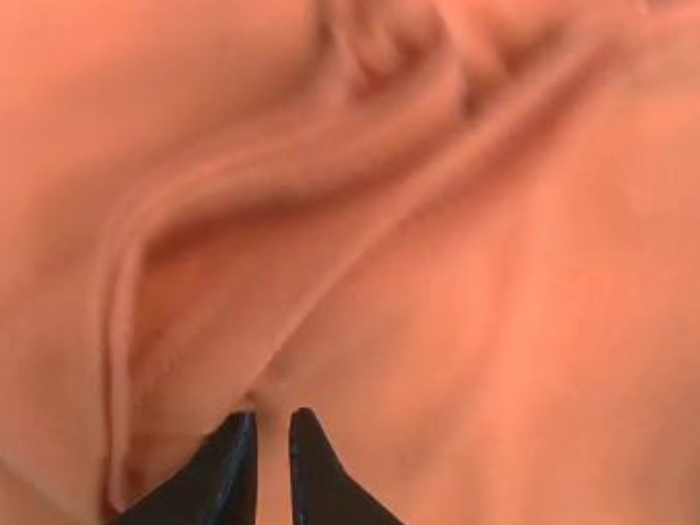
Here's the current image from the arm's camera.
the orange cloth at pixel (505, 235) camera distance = 17.2 centimetres.
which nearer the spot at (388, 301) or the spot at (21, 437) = The spot at (21, 437).
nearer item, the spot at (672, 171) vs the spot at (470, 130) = The spot at (470, 130).
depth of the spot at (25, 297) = 13.8 centimetres.
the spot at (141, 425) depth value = 14.3 centimetres.
